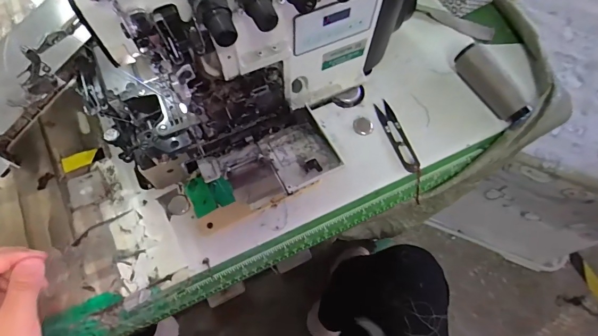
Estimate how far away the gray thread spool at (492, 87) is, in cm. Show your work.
Opposite edges: (462, 50), (523, 116)
True size ≈ 11.4 cm
Apparent size = √((523 - 462)² + (116 - 50)²) = 90 px
Focal length ≈ 360 px
Depth = focal length × true size / apparent size = 360 × 11.4 / 90 = 45.6 cm
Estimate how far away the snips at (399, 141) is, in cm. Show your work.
Opposite edges: (383, 101), (418, 170)
True size ≈ 9.5 cm
Apparent size = √((418 - 383)² + (170 - 101)²) = 77 px
Depth = focal length × true size / apparent size = 360 × 9.5 / 77 = 44.4 cm
